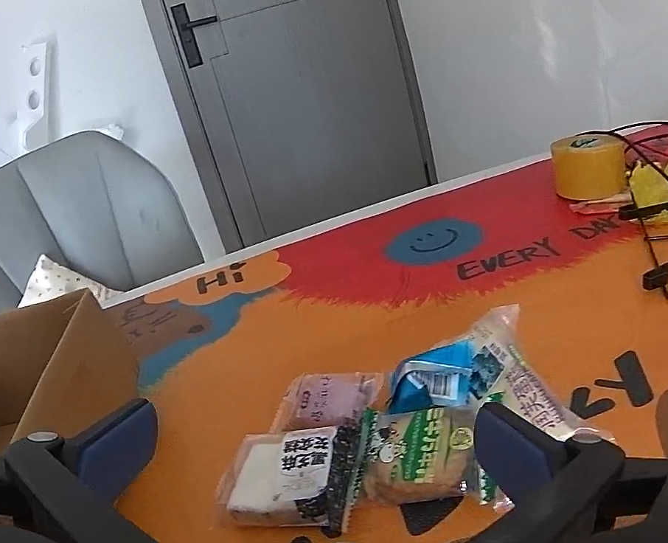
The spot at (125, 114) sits 69.6 inches from the camera.
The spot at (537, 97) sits 47.3 inches from the camera.
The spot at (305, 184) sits 79.9 inches from the camera.
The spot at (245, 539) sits 10.4 inches from the camera.
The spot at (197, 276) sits 23.0 inches from the camera.
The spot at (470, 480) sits 9.5 inches from the camera.
